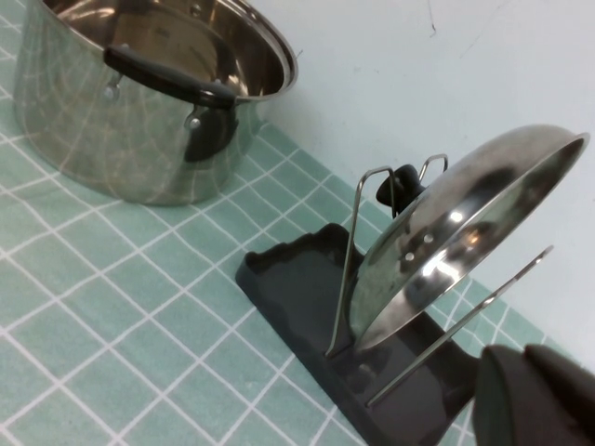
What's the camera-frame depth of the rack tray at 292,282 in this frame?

Estimated at 0.495 m.

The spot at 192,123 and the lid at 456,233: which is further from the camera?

The spot at 192,123 is further away.

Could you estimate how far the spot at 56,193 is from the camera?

I'd say 0.447 m.

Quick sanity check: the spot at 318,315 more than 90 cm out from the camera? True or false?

false

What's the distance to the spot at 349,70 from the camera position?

Roughly 0.603 m.

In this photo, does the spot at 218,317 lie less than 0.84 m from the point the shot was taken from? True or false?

true

